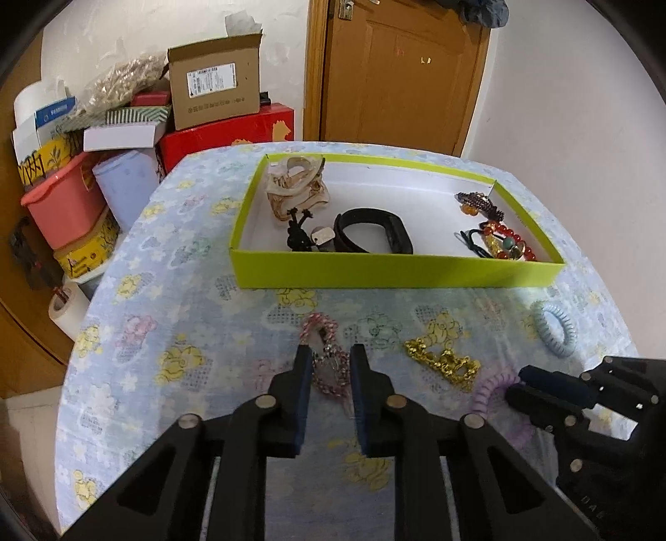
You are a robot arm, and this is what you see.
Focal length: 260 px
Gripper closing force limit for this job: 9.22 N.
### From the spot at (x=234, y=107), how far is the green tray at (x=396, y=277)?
681 millimeters

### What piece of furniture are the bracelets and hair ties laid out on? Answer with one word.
Table

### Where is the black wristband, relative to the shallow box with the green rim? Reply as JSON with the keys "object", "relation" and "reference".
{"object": "black wristband", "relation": "in", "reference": "shallow green-rimmed box"}

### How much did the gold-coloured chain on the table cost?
Can't tell from the photo.

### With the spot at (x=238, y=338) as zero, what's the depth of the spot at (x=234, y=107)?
400 millimeters

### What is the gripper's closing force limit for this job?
9.22 N

